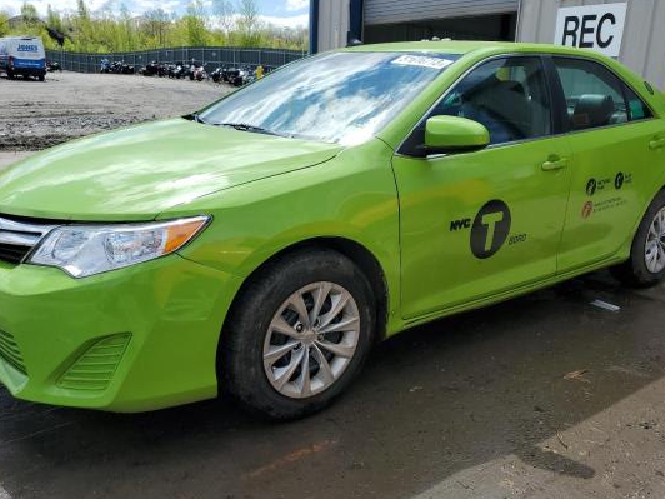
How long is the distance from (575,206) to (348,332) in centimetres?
167

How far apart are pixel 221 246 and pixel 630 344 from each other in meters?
2.60

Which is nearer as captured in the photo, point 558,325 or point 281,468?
point 281,468

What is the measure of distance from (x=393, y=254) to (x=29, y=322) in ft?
4.78

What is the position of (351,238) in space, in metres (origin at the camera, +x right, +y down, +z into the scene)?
(0.08, -0.05, 2.68)

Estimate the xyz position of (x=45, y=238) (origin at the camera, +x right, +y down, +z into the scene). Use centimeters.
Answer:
(-104, -4, 234)

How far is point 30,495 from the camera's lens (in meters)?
2.30

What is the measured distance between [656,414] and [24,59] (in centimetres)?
3737

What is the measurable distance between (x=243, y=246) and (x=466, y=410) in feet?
4.34

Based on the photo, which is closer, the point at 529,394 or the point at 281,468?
the point at 281,468

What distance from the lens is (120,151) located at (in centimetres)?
297

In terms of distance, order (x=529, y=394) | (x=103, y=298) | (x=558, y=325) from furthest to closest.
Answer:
(x=558, y=325) > (x=529, y=394) > (x=103, y=298)

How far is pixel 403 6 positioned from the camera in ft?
42.0

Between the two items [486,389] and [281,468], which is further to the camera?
[486,389]

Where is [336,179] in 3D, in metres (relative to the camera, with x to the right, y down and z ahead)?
(0.02, -0.29, 2.65)

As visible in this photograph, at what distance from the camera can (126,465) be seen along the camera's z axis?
248 cm

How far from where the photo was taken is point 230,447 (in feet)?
8.57

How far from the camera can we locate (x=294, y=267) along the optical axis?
2546mm

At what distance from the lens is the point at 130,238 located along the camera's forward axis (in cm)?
226

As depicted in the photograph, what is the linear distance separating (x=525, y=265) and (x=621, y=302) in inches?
51.5

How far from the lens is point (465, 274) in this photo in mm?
3187

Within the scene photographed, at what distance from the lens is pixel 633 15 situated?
336 inches

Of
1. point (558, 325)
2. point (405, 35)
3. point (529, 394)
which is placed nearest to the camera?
point (529, 394)
